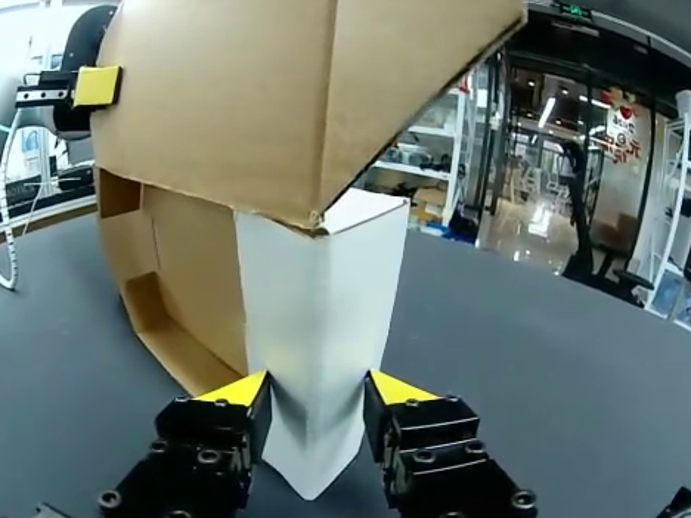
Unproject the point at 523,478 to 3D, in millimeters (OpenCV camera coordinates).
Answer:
(106, 125, 123)

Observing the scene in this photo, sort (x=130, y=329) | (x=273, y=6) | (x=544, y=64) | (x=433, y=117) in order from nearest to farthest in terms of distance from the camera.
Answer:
1. (x=273, y=6)
2. (x=130, y=329)
3. (x=433, y=117)
4. (x=544, y=64)

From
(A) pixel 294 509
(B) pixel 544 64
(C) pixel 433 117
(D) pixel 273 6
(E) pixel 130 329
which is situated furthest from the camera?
(B) pixel 544 64

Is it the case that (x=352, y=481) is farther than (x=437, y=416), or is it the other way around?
(x=352, y=481)

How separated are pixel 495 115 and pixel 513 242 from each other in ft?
5.43

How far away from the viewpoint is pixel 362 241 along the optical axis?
0.08m

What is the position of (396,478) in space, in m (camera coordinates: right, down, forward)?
(0.015, 0.057, 0.066)

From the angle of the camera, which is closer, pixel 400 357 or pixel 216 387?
pixel 216 387

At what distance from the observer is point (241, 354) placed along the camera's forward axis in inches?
7.28

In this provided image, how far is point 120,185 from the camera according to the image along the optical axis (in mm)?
184

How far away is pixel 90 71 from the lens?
0.10 meters

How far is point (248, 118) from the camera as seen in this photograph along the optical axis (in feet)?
0.22

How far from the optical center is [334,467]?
125mm

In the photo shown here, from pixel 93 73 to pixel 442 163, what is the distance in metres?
2.72

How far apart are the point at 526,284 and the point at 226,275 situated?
1.278 feet

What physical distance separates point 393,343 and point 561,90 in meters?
4.84

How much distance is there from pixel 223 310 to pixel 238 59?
6.03 inches

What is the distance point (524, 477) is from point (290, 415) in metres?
0.15

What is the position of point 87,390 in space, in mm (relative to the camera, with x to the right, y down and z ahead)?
(-173, 90, 142)

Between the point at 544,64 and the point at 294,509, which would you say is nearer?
the point at 294,509

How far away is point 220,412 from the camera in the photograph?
0.247 ft

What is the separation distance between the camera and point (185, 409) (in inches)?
2.90

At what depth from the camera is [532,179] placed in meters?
3.98
